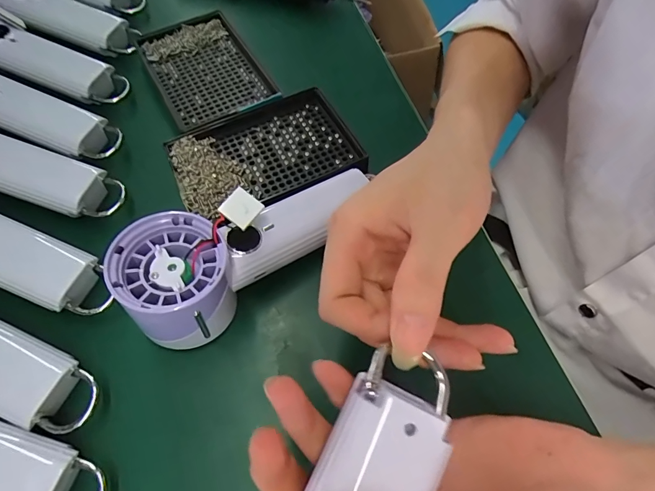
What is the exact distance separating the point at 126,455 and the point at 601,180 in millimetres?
333

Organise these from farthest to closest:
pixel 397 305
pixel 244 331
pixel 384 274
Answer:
pixel 244 331
pixel 384 274
pixel 397 305

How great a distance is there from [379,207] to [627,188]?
0.560 feet

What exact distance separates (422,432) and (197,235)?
16.2cm

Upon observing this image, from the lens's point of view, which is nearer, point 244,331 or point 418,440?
point 418,440

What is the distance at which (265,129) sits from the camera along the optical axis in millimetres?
317

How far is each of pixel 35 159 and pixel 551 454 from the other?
0.36 m

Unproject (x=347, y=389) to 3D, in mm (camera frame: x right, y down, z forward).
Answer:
(8, 57, 152)

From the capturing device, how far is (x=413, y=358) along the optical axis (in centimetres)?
15.5

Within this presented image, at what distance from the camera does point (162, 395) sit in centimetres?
23.5

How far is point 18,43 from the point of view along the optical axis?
1.091 feet

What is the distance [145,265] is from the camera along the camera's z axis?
8.50 inches

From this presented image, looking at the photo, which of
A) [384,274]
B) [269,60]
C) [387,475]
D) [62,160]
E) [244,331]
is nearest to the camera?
[387,475]

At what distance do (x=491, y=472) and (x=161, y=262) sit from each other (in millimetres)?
188

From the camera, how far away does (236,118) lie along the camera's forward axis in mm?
314

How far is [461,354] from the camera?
0.17m

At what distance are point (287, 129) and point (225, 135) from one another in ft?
0.17

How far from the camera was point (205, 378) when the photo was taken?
0.24 metres

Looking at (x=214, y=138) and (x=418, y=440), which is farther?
(x=214, y=138)

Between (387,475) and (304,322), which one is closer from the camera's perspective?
(387,475)

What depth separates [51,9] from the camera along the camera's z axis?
1.210 ft

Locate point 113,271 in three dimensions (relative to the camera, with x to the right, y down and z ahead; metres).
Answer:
(-0.113, 0.014, 0.204)

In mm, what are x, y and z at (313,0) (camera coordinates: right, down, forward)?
(-15, -259, 408)
